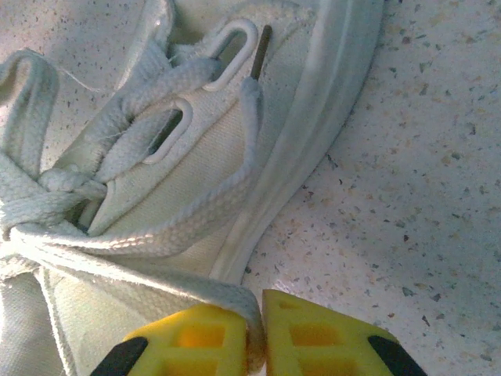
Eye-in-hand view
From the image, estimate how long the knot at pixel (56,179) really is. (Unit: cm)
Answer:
1.9
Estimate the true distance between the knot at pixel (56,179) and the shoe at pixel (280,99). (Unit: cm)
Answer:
7.2
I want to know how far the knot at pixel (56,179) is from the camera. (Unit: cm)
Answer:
9.1
